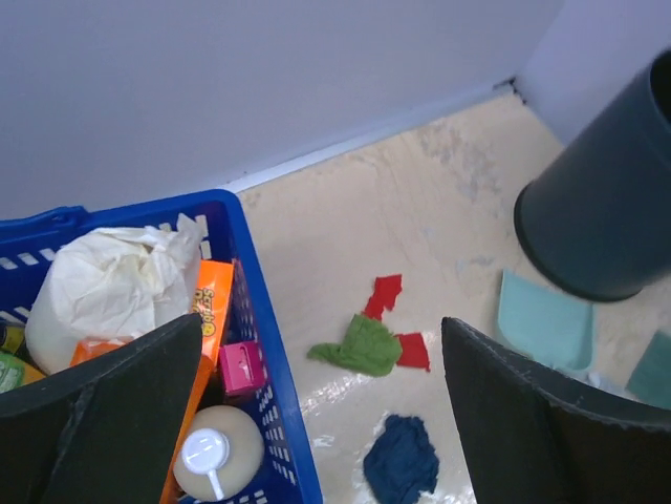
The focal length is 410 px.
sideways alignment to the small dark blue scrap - 77 millimeters right
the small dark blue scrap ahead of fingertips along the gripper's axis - 52 millimeters
